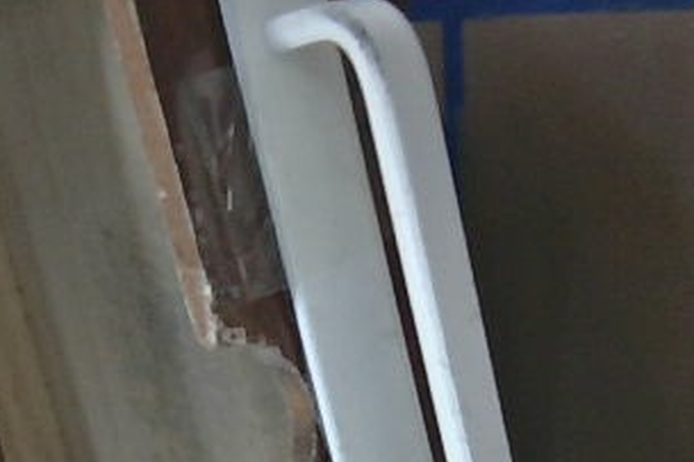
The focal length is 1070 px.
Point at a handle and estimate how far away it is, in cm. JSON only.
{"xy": [278, 14], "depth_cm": 21.5}
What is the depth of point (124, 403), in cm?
38.6
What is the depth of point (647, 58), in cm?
32.9
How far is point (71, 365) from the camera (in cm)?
39.7
